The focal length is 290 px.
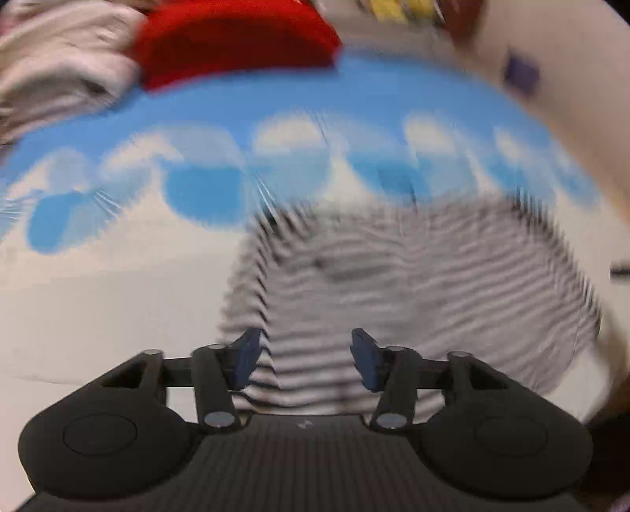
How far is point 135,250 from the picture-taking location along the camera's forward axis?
1.109ft

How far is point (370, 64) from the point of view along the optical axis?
819 mm

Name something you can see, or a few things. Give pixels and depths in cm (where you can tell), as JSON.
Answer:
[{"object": "small grey-and-white striped garment", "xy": [413, 291]}, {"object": "blue-and-white cloud-print table cover", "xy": [118, 283], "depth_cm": 30.9}]

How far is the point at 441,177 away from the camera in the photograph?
0.466 meters

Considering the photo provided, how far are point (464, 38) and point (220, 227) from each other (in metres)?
1.570

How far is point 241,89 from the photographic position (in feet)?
2.057

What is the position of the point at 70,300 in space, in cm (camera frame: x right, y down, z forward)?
(-31.0, 4.8, 28.7)

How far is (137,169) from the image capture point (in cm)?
43.6

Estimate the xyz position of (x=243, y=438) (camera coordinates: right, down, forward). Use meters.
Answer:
(-0.014, 0.037, 0.054)

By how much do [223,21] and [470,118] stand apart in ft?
2.250

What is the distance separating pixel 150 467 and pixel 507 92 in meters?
1.459

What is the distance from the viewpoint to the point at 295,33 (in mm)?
595

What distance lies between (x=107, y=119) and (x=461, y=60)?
1.564 metres

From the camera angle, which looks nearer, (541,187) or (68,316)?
(68,316)

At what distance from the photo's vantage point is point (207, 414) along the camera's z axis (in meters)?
0.061

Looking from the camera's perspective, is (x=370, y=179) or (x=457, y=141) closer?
(x=370, y=179)

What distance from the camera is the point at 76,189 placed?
1.332 ft

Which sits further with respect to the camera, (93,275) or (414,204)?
(414,204)
